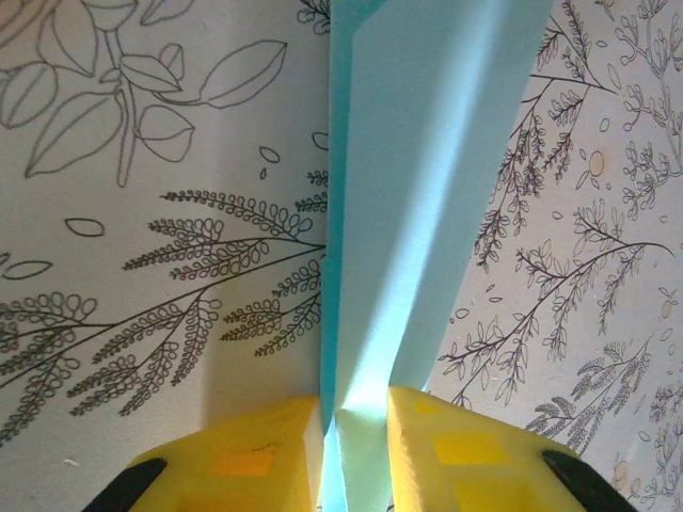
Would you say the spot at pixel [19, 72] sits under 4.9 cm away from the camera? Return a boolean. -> False
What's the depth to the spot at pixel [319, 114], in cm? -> That's 8.7 cm.
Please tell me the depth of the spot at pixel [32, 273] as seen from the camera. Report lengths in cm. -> The spot at pixel [32, 273] sits about 6.4 cm away.
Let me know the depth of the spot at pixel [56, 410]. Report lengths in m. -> Depth: 0.068 m.
